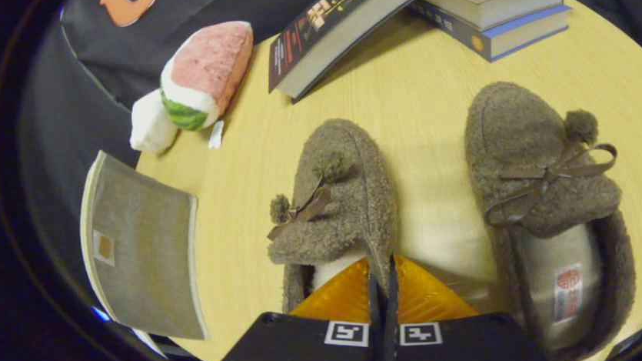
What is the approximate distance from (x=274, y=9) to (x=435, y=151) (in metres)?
0.598

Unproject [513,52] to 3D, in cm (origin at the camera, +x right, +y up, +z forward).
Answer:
(21.7, 17.1, 18.6)

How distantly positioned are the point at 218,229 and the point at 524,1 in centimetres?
47.7

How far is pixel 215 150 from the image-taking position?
0.383 m

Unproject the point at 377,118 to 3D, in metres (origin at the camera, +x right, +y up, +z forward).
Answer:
(0.058, 0.074, 0.245)

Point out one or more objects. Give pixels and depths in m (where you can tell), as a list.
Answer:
- pom-pom bow (334, 165)
- pale wooden table (424, 75): 0.242 m

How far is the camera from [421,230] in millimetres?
172

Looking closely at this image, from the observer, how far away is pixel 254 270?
0.777 ft

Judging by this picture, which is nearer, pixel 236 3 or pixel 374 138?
pixel 374 138

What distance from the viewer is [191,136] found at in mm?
469

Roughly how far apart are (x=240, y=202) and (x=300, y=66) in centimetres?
20.1

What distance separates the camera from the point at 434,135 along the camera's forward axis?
0.663ft

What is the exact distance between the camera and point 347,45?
25.0 cm

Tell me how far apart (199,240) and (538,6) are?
55.3 centimetres

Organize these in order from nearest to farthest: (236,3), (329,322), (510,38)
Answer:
1. (329,322)
2. (510,38)
3. (236,3)

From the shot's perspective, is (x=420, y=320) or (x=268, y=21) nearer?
(x=420, y=320)

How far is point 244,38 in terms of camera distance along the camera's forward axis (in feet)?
1.387

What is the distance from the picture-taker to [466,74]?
21.3 centimetres
